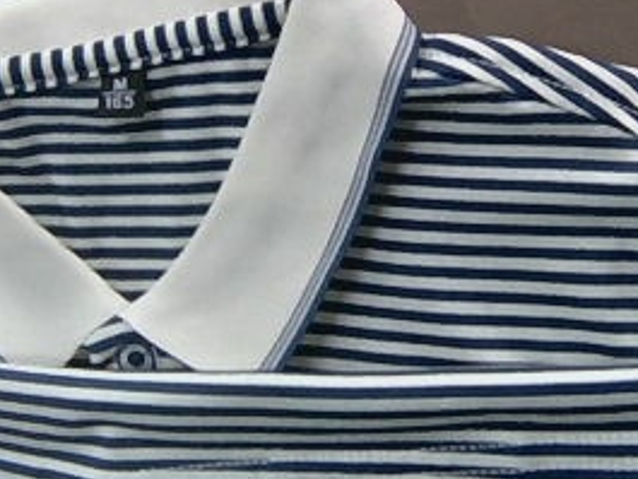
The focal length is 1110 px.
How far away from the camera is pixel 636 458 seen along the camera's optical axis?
28.1 cm

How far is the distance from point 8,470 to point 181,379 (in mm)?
63

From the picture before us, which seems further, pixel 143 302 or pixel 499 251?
pixel 143 302

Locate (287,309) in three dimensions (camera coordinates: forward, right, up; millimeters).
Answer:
(313, -8, -19)

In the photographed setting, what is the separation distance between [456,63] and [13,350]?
0.15m

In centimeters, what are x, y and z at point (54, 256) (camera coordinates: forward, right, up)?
(33.3, -7.7, -0.4)

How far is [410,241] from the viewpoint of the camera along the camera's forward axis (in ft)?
0.99

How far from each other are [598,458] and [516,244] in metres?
0.06

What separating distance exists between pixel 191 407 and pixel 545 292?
0.10 metres

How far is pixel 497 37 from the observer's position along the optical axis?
11.51 inches

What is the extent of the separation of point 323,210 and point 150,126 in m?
0.06

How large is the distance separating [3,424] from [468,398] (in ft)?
0.45

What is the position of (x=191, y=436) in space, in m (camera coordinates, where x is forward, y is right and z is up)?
(0.317, -0.035, -0.053)

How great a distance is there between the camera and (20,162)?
339mm

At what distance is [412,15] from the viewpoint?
0.30 meters

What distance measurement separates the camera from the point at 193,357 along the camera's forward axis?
320mm

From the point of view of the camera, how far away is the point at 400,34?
0.965 feet

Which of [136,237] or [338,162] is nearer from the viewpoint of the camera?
[338,162]

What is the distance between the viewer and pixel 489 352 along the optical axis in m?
0.30

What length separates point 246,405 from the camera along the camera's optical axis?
0.31 meters
